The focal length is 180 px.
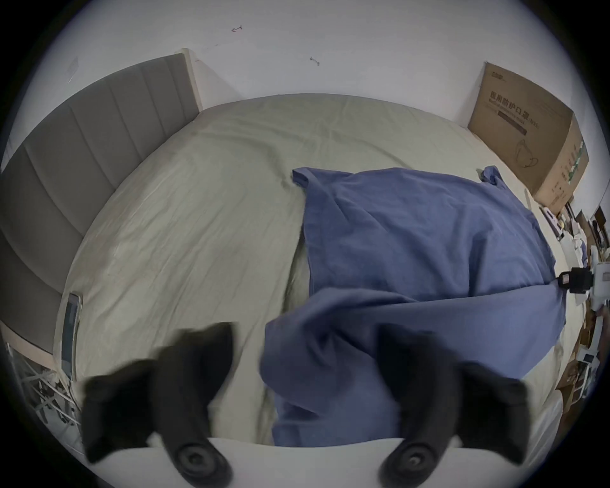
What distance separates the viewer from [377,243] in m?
0.167

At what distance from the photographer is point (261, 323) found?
0.138 metres

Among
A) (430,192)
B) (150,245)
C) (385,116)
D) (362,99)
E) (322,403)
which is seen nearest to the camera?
(322,403)

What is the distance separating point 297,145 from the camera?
0.978 ft

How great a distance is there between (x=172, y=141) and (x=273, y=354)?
641mm

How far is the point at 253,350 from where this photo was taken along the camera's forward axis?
125mm

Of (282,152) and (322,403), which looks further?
(282,152)

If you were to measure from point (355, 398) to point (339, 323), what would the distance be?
62 mm

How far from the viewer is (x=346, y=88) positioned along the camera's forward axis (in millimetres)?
616

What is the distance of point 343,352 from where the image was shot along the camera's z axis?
4.79 inches

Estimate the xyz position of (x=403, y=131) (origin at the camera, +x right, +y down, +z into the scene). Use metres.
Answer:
(0.263, -0.304, 0.373)

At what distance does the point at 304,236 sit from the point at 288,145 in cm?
21.0

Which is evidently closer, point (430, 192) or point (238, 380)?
point (238, 380)

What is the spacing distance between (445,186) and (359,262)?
214 mm

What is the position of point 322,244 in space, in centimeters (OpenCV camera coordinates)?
(1.7, 0.0, 17.3)

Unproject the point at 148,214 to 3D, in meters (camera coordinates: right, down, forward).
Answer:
(-0.256, -0.050, 0.220)

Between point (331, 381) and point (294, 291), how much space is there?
0.081 m

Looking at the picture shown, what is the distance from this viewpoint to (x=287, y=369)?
0.114 m

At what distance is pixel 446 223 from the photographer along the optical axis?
18.2 centimetres

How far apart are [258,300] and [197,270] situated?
7.7 centimetres

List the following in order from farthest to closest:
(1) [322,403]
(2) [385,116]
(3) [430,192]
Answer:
1. (2) [385,116]
2. (3) [430,192]
3. (1) [322,403]

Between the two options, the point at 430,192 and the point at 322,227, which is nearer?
the point at 322,227

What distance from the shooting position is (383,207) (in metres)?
0.200
